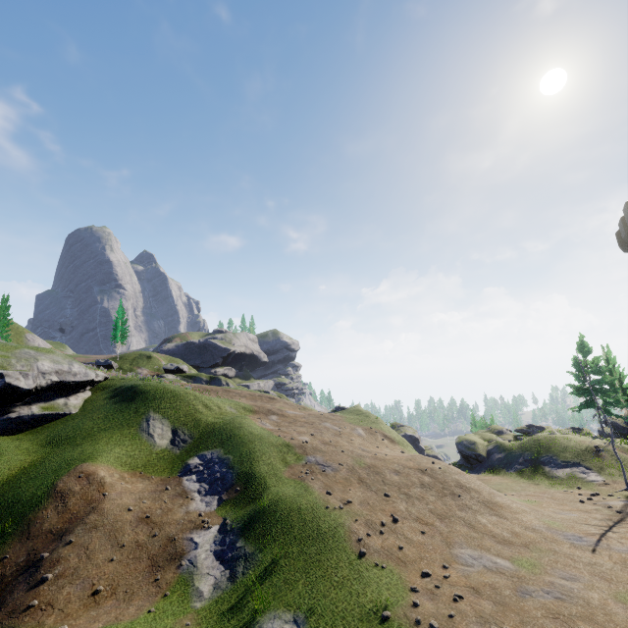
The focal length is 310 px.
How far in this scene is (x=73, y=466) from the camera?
18.4 meters

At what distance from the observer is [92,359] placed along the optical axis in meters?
54.7

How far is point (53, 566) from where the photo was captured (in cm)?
1270

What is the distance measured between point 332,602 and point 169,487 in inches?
480

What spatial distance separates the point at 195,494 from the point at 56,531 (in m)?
6.21

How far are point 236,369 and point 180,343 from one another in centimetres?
1600

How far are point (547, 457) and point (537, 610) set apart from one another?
847 inches

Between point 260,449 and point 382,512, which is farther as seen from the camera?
point 260,449

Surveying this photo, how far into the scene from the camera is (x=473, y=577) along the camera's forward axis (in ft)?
36.3

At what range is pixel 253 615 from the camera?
33.9 feet

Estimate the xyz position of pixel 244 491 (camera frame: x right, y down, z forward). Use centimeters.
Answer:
(-385, 985, 1747)

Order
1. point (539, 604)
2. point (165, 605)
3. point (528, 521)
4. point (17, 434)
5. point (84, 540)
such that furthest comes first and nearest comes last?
point (17, 434), point (528, 521), point (84, 540), point (165, 605), point (539, 604)

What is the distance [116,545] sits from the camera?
14039 millimetres

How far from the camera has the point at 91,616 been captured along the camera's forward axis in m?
10.8

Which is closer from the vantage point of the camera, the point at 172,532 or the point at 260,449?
the point at 172,532

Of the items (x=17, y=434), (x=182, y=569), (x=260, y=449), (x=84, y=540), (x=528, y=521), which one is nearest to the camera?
(x=182, y=569)

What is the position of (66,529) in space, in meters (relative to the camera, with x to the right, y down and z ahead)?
(-11.53, 10.03, 14.62)

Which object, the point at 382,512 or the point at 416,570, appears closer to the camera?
the point at 416,570

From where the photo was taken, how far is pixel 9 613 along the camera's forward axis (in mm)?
11008

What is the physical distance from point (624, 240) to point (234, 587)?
33.0 meters

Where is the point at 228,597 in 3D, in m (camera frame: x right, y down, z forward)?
(-3.08, 10.16, 11.27)

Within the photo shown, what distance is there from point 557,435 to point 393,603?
27.1 meters

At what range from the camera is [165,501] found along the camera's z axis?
17109mm
